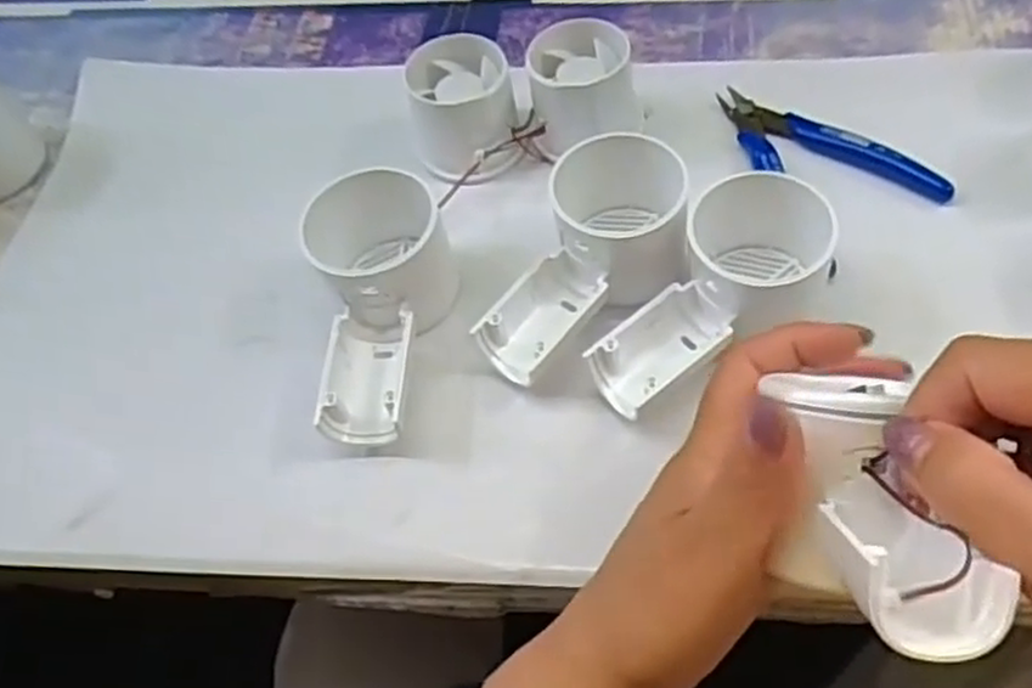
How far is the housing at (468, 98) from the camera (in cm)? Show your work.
Edge pixels: (470, 33), (470, 181)
Real span ≈ 7.5 cm
Span in pixels = 181 - 33 = 148 px
Focal length ≈ 900 px
Depth = focal length × real span / span in pixels = 900 × 7.5 / 148 = 45.6 cm
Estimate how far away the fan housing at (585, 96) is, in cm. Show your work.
Edge pixels: (570, 19), (593, 136)
Real span ≈ 6.0 cm
Span in pixels = √((593 - 570)² + (136 - 19)²) = 119 px
Depth = focal length × real span / span in pixels = 900 × 6.0 / 119 = 45.4 cm
